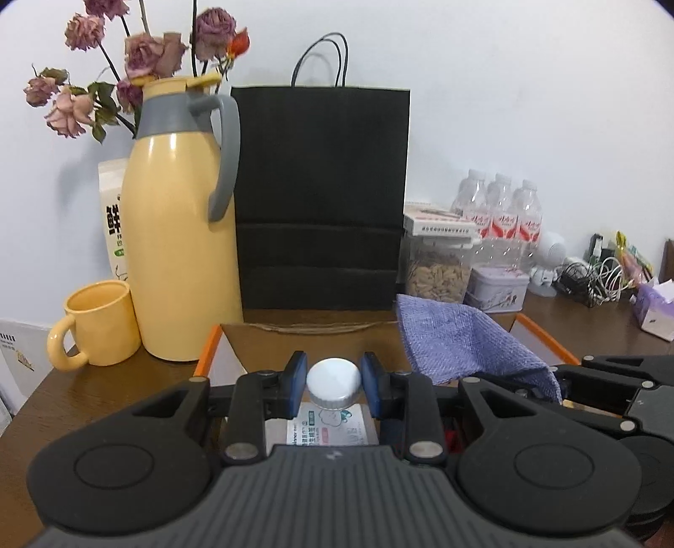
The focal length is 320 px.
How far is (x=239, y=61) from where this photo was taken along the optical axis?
428 millimetres

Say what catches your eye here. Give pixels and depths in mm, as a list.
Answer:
- white ribbed bottle cap (334, 382): 129 mm
- yellow mug (97, 329): 280 mm
- black paper bag (320, 198): 428 mm
- tin (497, 289): 467 mm
- open cardboard box (295, 333): 293 mm
- white labelled packet (331, 430): 201 mm

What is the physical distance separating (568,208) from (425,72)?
0.442 m

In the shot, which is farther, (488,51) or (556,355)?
(488,51)

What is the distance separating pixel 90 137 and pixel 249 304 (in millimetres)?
493

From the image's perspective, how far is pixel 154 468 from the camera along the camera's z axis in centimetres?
4.7

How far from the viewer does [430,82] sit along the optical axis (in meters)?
0.464

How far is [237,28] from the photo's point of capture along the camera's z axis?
40.1 centimetres

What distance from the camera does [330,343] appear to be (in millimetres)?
302

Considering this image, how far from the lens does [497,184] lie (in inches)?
20.58

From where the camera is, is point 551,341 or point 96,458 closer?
point 96,458

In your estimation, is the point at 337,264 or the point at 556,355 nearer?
the point at 556,355

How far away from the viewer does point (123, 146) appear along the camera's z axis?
46.3 centimetres

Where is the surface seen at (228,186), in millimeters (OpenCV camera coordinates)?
(-100, -89, 273)

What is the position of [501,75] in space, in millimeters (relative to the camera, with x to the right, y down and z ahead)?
(325, -403, 455)

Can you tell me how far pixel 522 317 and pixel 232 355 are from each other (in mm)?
314

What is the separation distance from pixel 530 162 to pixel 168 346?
0.704 m

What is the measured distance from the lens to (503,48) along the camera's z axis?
16.96 inches
